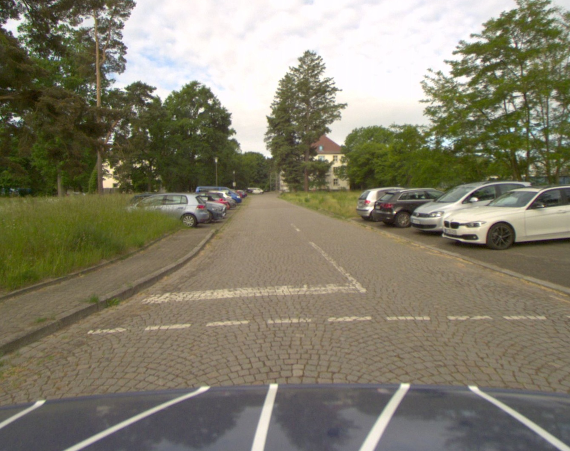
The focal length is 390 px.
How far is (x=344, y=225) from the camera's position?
57.3ft

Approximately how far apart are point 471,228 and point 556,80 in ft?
44.6

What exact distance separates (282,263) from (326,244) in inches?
114

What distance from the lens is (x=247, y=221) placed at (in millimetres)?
19913

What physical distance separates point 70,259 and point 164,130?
248ft

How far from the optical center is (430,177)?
19.3m

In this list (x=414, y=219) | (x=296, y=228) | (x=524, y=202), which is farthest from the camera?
(x=296, y=228)

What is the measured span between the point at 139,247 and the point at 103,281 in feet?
8.31

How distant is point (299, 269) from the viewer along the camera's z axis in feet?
26.8

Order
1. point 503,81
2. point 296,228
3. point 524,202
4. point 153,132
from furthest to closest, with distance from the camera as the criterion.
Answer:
1. point 153,132
2. point 503,81
3. point 296,228
4. point 524,202

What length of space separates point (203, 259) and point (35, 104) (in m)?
11.6

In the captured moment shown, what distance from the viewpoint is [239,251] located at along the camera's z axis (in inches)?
428

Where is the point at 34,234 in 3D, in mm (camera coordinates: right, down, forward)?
(-4908, 170, 7470)

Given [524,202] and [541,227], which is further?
[524,202]

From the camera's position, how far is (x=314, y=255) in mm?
9864

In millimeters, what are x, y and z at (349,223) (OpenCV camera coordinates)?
(2982, -116, 18616)

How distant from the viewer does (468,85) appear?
60.4 feet

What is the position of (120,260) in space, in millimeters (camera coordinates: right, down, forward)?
(-3663, 767, 8569)

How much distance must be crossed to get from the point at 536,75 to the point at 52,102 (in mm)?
19383

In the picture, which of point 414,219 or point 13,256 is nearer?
point 13,256

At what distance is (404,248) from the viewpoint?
1136cm

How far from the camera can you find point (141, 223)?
11.3 meters

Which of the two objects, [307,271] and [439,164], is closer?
[307,271]
